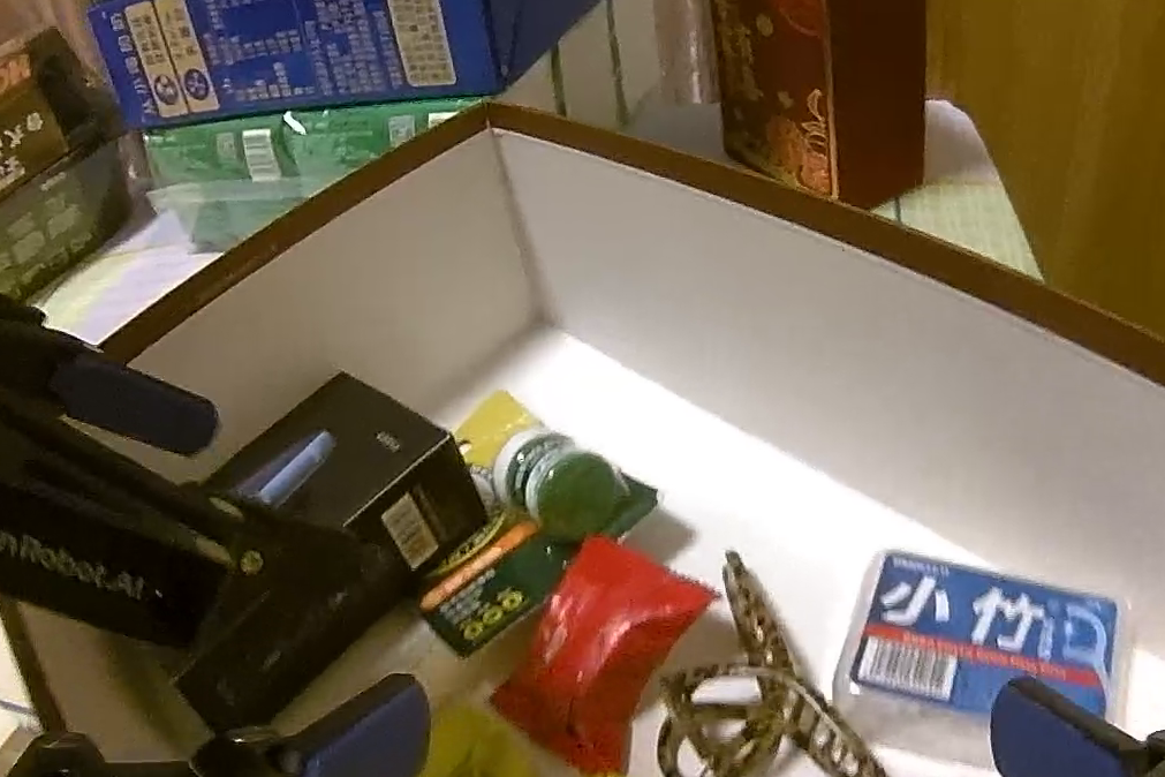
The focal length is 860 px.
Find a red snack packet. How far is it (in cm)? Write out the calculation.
Position in the image: (613, 618)
Edge pixels: (549, 750), (648, 558)
Size in pixels = √((648 - 549)² + (750 - 558)²) = 216 px
Physical size ≈ 6.7 cm
Distance from the camera = focal length · physical size / size in pixels = 860 · 6.7 / 216 = 26.7 cm
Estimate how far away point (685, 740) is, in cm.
25.4
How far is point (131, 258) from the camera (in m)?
0.497
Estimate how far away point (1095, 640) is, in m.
0.232
